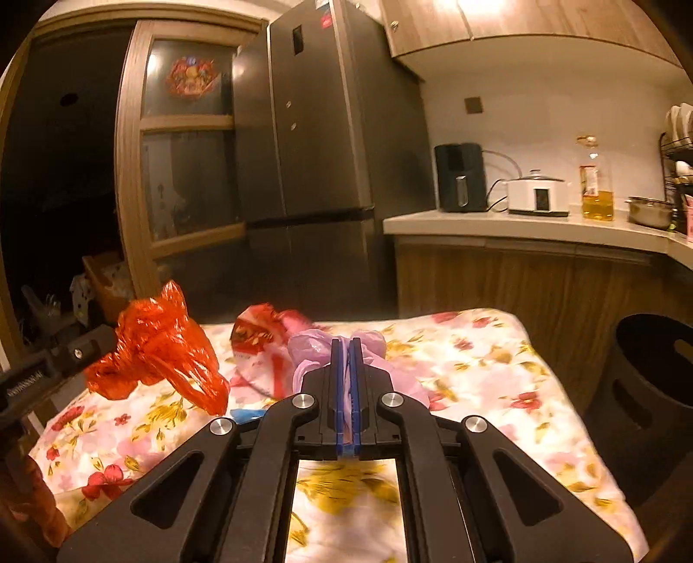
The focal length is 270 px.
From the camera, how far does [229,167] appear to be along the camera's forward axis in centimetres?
123.3

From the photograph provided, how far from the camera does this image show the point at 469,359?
358 mm

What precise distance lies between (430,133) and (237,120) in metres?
0.992

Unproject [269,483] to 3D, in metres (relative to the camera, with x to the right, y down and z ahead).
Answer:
(-0.018, 0.048, 0.050)

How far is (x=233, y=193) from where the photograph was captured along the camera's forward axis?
1.281 metres

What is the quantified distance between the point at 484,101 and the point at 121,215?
1.738 meters

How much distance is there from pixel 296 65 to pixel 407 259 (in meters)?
0.856

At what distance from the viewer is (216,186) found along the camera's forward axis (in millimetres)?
1201

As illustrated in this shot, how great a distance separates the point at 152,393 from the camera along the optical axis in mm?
293

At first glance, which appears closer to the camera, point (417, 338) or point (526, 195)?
point (417, 338)

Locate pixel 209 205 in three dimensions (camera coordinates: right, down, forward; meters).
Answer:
(-0.679, -0.389, 1.186)

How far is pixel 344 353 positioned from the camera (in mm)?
118

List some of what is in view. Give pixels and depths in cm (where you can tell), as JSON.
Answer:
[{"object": "counter", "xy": [519, 225], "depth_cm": 62.4}, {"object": "red-and-white snack bag", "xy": [256, 333], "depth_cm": 34.5}, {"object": "black bin", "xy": [650, 372]}, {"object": "grey fridge", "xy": [312, 173], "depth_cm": 87.4}, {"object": "wooden glass door", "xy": [186, 173]}, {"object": "flowered table", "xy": [497, 368], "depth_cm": 31.7}]

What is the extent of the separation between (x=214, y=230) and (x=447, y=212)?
1077 mm

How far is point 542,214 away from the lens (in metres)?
0.735

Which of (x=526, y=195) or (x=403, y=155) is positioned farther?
(x=403, y=155)

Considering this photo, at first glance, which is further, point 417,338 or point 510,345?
point 417,338

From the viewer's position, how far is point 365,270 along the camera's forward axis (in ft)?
2.850
